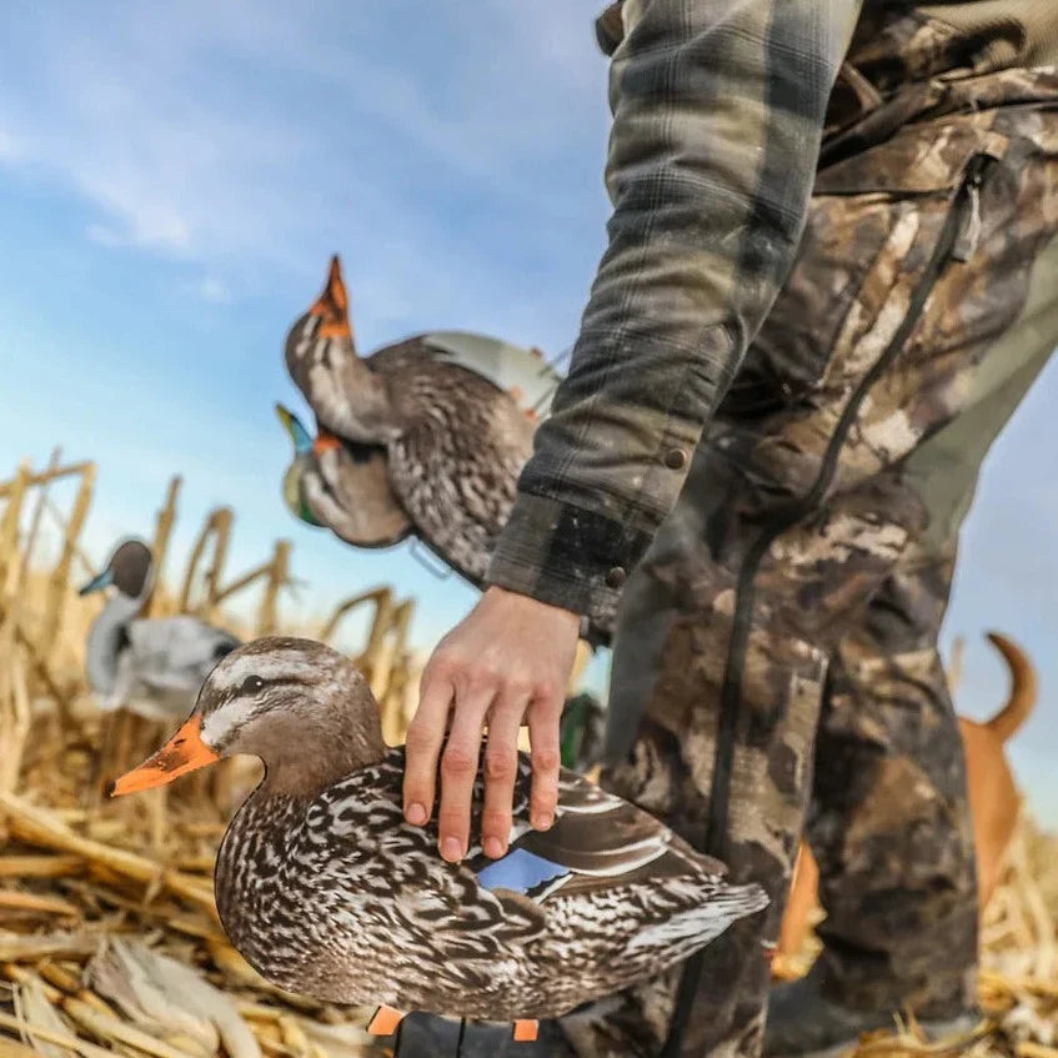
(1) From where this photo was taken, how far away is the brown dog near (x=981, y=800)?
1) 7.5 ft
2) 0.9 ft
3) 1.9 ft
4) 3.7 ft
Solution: 1
